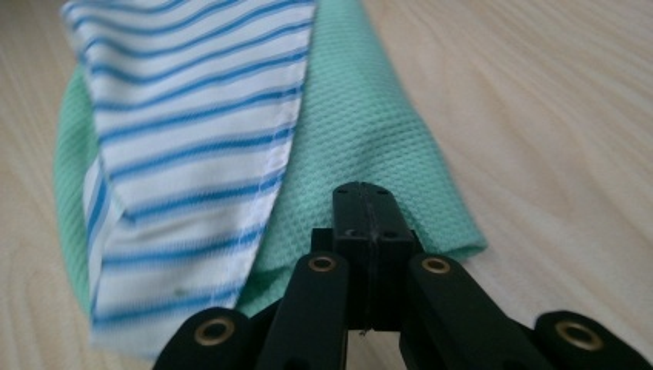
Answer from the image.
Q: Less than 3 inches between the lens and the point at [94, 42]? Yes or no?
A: No
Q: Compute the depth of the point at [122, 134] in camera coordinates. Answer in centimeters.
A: 11.5 centimeters
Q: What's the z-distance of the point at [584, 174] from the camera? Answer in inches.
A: 4.7 inches
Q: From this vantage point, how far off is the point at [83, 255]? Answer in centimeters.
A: 11.8 centimeters
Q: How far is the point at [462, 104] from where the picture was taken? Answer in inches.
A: 5.3 inches
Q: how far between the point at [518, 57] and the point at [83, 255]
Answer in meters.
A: 0.187 meters
